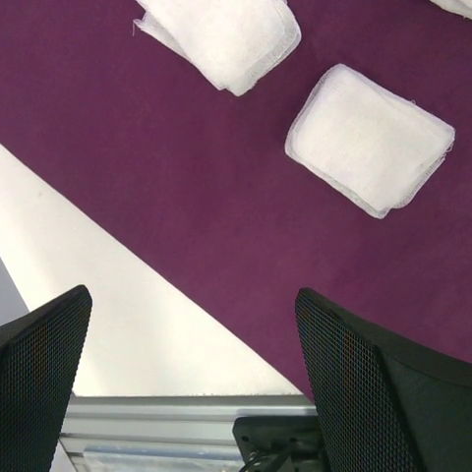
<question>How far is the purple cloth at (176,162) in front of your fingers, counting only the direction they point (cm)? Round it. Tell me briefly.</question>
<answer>Close to 11 centimetres.</answer>
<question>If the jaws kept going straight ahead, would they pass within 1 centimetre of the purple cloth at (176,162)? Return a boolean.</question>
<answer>false</answer>
